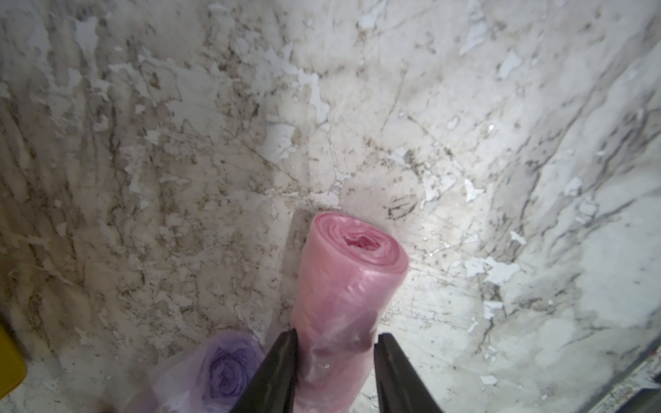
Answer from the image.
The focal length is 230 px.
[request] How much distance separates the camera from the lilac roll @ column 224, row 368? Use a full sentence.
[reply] Seen from the camera, the lilac roll @ column 224, row 368 lies at a depth of 12.3 cm.
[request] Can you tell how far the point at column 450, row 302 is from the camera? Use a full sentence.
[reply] In this image, the depth of the point at column 450, row 302 is roughly 10.5 cm.
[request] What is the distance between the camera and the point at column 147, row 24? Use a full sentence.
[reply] The distance from the camera to the point at column 147, row 24 is 8.6 cm.
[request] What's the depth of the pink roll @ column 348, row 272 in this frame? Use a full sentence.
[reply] The scene depth at the pink roll @ column 348, row 272 is 7.4 cm.
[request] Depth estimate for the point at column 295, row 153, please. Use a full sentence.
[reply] The point at column 295, row 153 sits 9.4 cm from the camera.
